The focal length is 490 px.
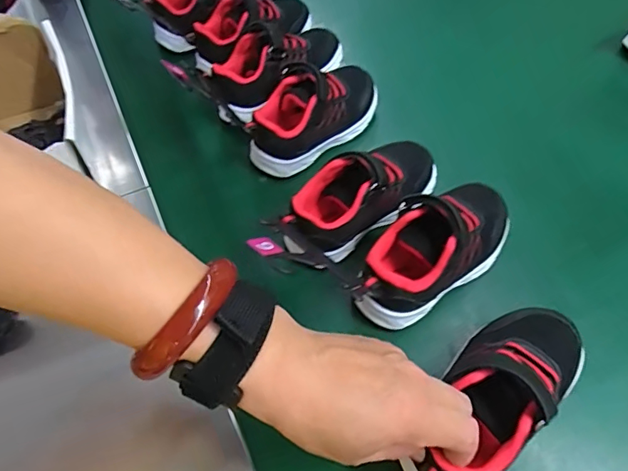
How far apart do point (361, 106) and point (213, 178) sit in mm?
170

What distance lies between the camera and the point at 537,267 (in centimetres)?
42.2

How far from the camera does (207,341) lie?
225 mm

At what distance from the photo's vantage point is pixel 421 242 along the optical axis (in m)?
0.383

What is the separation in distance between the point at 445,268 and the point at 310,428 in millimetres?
167

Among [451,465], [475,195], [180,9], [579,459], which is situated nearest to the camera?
[451,465]

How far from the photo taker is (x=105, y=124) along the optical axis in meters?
0.519

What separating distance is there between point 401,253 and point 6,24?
1.326 feet

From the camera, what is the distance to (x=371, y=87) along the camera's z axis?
50.5cm

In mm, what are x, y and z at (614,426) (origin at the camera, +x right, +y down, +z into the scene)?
(214, 136, 350)

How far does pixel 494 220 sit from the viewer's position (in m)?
0.398

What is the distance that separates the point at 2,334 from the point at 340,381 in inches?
10.84

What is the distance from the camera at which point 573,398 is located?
0.358 m

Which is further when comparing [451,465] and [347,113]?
[347,113]

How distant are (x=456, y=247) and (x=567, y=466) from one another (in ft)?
0.543

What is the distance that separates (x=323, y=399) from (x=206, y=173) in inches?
13.39

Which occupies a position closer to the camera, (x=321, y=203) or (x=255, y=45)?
(x=321, y=203)

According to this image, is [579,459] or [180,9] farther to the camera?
[180,9]

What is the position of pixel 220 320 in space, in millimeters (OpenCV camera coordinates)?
(-42, 38, 220)

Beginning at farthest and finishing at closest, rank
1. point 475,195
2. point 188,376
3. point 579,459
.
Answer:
point 475,195, point 579,459, point 188,376

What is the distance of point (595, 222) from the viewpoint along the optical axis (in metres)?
0.448

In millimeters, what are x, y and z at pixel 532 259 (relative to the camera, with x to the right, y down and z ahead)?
(190, 21, 426)

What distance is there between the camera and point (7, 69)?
0.485 m
